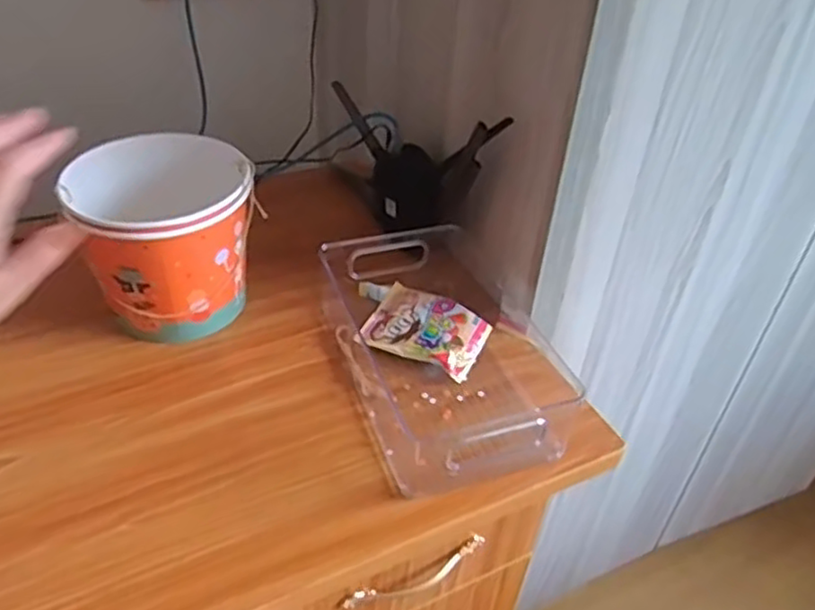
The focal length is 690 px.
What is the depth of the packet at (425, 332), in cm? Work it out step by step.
Endpoints: (358, 286), (487, 339)
True size ~ 13.6 cm
Size in the image = sqrt((487 - 358)**2 + (339 - 286)**2) = 139 px
Distance from the camera = focal length * true size / size in the image = 690 * 13.6 / 139 = 67.5 cm
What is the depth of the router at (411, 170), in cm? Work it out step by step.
Endpoints: (351, 120), (514, 120)
True size ~ 18.3 cm
Size in the image = 514 - 351 = 163 px
Distance from the camera = focal length * true size / size in the image = 690 * 18.3 / 163 = 77.5 cm
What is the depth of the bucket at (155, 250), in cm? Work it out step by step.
Endpoints: (162, 132), (162, 343)
True size ~ 20.4 cm
Size in the image = 343 - 132 = 211 px
Distance from the camera = focal length * true size / size in the image = 690 * 20.4 / 211 = 66.7 cm
